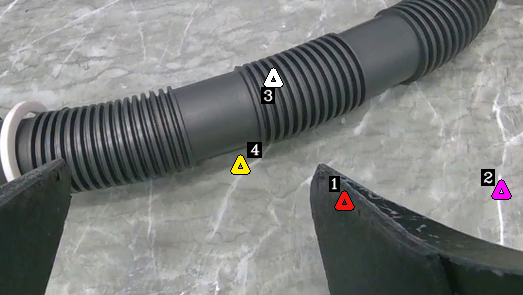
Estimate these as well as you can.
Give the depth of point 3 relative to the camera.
I'd say 21.6 centimeters.

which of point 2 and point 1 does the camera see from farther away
Looks like point 2.

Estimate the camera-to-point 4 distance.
23.9 centimeters, roughly.

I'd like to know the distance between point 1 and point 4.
Looks like 12.5 centimeters.

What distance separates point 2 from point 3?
About 13.6 centimeters apart.

